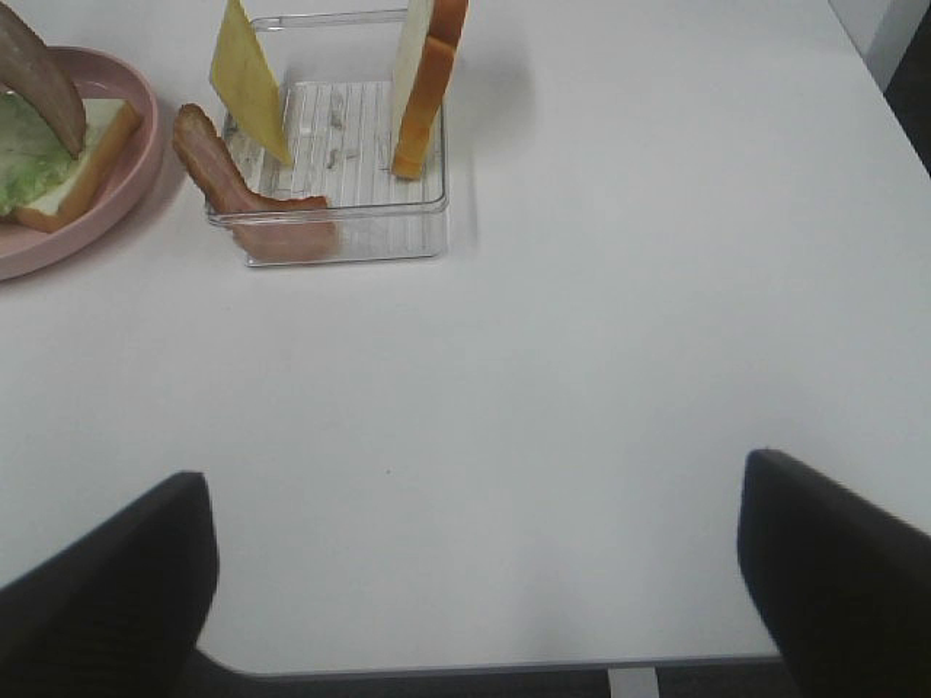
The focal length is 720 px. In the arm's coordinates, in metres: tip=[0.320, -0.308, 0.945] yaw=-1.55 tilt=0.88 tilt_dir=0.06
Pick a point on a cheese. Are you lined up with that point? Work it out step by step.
Cheese: pixel (240, 73)
Going straight down, the gripper lands at: (475, 648)
Gap right in the image ≈ -0.143 m
Gap up in the image ≈ 0.328 m
Image right, in the arm's axes = (cos(yaw), sin(yaw)) = (cos(-1.55), sin(-1.55)) = (0.021, -1.000)
Image up, in the arm's axes = (-sin(yaw), cos(yaw)) = (1.000, 0.021)
Move = gap right × image right + gap up × image up = -0.143 × (0.021, -1.000) + 0.328 × (1.000, 0.021) = (0.325, 0.150) m
Target = tip + move = (0.320, -0.308) + (0.325, 0.150) = (0.645, -0.158) m
Distance to move = √(0.325² + 0.150²) = 0.358 m
Lined up (within 0.02 m)? 0.358 ≥ 0.02, so no
